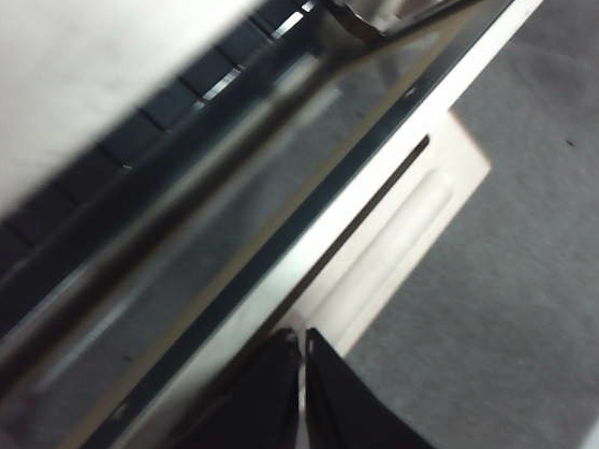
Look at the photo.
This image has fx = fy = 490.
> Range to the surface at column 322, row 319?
5.2 inches
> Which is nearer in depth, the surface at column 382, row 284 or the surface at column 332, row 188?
The surface at column 332, row 188
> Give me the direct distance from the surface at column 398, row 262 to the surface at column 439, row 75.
2.1 inches
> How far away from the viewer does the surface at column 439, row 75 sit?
4.5 inches
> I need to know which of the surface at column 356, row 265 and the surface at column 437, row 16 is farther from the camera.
The surface at column 437, row 16
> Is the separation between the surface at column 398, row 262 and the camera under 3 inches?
No
